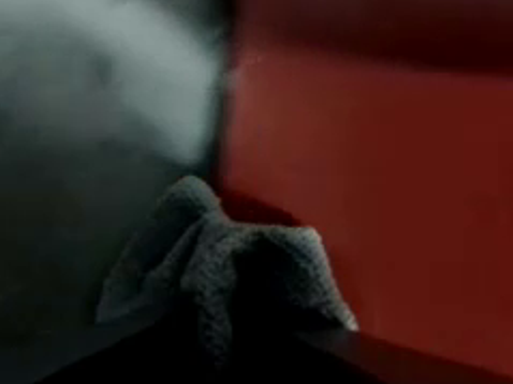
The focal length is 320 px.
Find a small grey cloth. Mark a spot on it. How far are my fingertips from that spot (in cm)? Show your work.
Where the fingertips would meet: at (198, 302), depth ≈ 10.7 cm
Small grey cloth: at (269, 275), depth ≈ 10.2 cm
Forward = object depth − fingertip depth = 10.2 − 10.7 = -0.5 cm
Right of the fingertips ≈ 2.4 cm
Down from the fingertips ≈ -1.1 cm
Distance = √(forward² + right² + down²) = √((-0.5)² + 2.4² + (-1.1)²) = 2.7 cm
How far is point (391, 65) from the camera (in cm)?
9.6
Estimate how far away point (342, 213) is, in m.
0.098
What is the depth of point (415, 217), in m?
0.080
